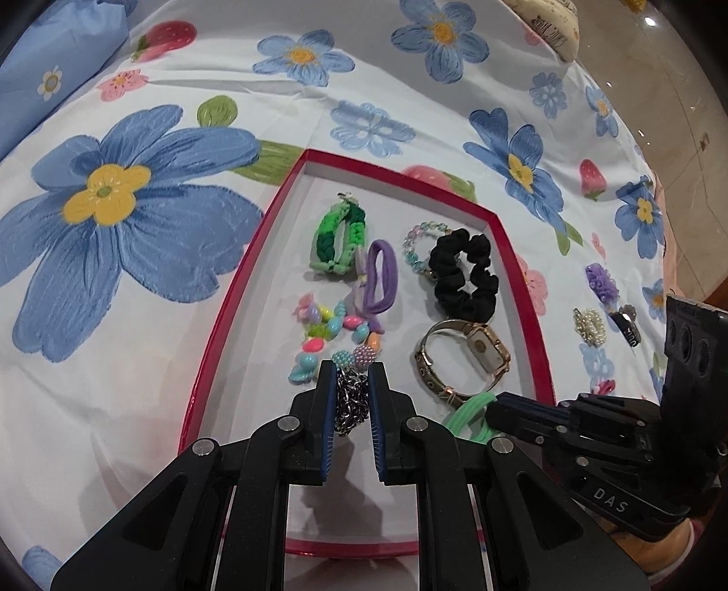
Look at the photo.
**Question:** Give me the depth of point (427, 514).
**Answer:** About 47 millimeters from the camera.

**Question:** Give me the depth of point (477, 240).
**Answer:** About 203 millimeters from the camera.

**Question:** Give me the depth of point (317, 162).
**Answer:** About 242 millimeters from the camera.

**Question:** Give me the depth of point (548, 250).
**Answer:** About 314 millimeters from the camera.

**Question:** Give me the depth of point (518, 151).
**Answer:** About 429 millimeters from the camera.

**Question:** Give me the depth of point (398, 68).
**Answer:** About 321 millimeters from the camera.

